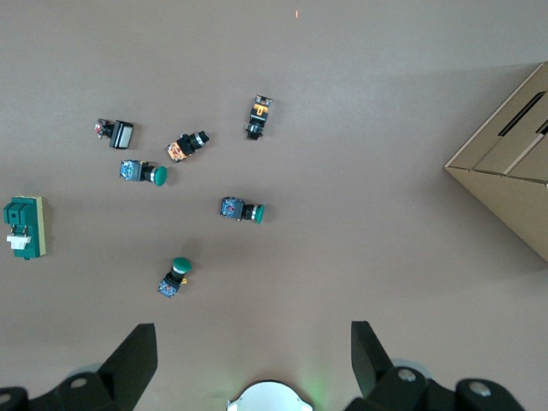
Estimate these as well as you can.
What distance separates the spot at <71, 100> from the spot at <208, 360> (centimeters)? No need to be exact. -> approx. 59 cm
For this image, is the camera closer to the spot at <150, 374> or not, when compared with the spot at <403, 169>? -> yes
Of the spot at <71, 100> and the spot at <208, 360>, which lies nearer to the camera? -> the spot at <71, 100>
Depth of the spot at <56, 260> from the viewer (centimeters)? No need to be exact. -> approx. 68 cm
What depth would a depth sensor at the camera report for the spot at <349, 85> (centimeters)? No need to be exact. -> approx. 59 cm
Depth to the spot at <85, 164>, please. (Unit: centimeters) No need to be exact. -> approx. 64 cm
